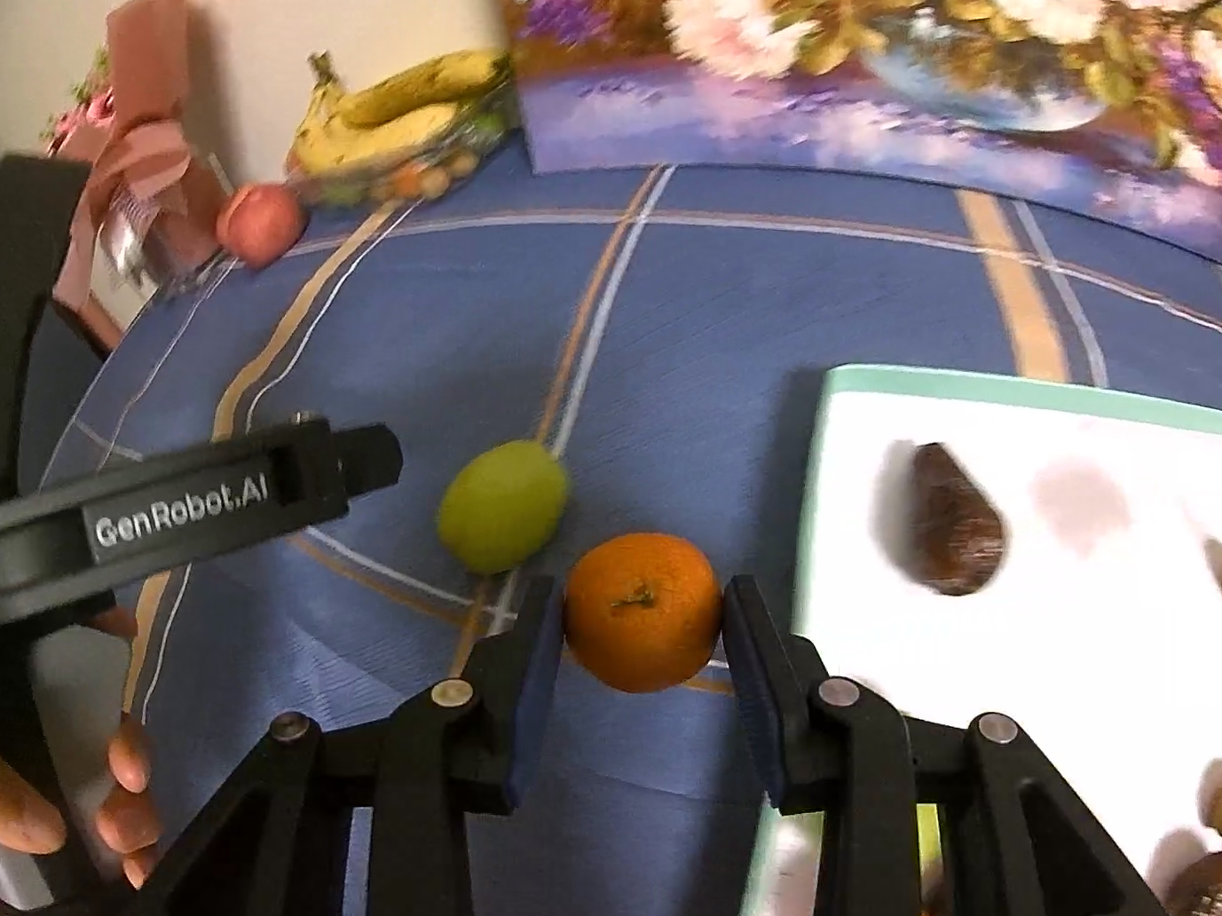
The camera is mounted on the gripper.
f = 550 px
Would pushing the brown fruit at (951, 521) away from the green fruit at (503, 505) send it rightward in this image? yes
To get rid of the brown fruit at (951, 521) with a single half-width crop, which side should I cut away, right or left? right
